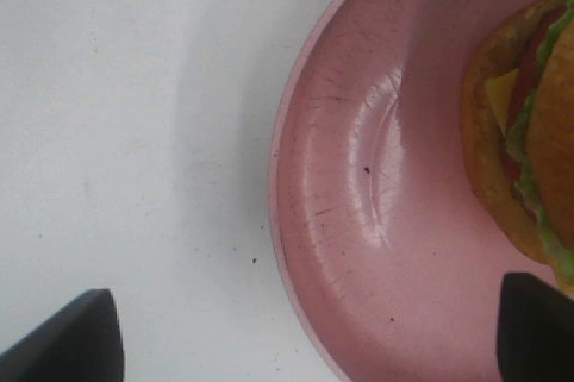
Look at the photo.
<question>If we only count the gripper's forward direction, how far is the pink plate seen at <381, 204> from the fingertips?
(1) 17.8 centimeters
(2) 11.1 centimeters</question>
<answer>2</answer>
<question>pointing line of jaws within 2 centimeters of the pink plate seen at <381, 204>
(1) No
(2) Yes</question>
<answer>1</answer>
